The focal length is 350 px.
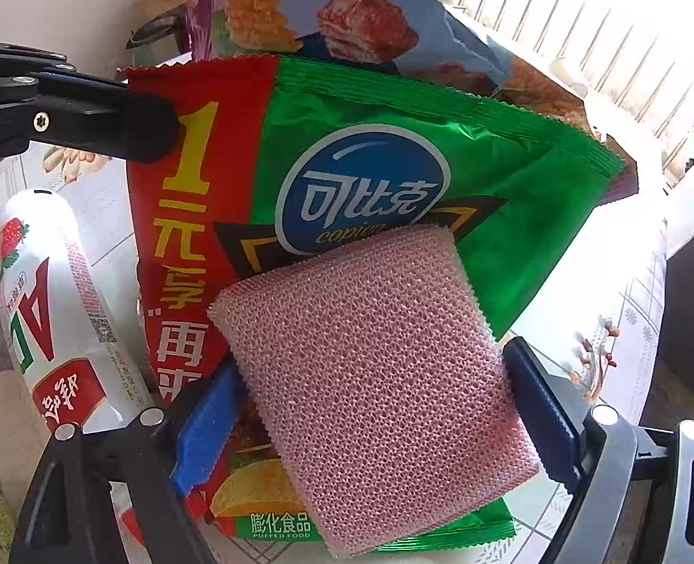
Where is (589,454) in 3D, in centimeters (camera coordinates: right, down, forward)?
(5.5, 4.2, 6.0)

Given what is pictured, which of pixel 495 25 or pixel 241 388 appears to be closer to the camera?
pixel 241 388

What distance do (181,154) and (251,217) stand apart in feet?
0.095

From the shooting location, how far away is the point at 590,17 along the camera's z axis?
3.738 ft

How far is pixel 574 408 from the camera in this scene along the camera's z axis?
0.235 feet

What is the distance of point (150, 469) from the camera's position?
0.060 metres

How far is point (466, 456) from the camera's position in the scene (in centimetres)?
9.4

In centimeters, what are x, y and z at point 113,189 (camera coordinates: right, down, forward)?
(-19.6, -7.1, 23.4)

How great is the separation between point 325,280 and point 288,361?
0.090 feet

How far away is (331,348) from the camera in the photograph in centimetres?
10.3

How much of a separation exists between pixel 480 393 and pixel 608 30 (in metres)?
2.207

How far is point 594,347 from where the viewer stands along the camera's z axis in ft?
0.700

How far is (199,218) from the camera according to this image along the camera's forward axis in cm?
9.9

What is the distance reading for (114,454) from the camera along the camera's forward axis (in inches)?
2.48

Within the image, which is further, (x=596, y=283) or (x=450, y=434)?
(x=596, y=283)

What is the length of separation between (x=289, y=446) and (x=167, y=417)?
0.038 meters

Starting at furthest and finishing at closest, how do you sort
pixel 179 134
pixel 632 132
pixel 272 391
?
pixel 632 132 > pixel 272 391 > pixel 179 134
